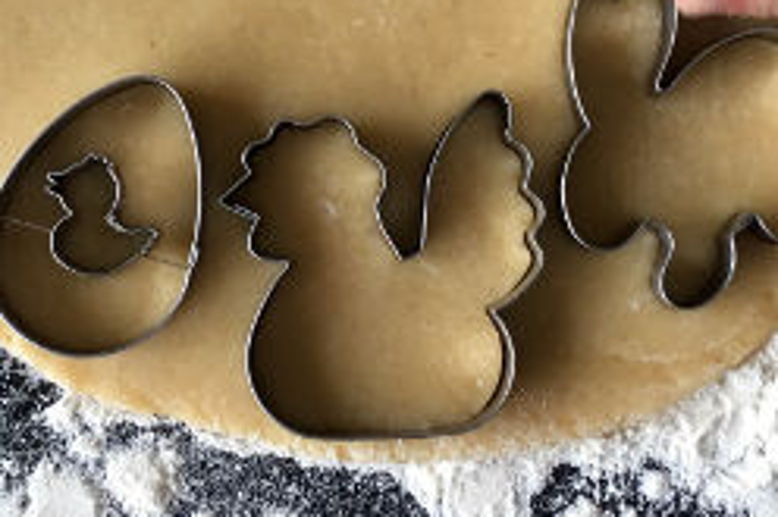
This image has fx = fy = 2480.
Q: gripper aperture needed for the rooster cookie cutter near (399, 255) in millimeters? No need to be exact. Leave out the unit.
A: 65
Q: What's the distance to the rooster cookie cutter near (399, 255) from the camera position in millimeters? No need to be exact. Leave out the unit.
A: 503
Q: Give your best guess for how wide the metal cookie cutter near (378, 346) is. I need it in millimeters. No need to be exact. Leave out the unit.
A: 66
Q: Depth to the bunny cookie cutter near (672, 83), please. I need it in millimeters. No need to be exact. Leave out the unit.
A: 508
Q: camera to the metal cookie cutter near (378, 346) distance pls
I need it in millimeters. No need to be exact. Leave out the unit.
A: 504
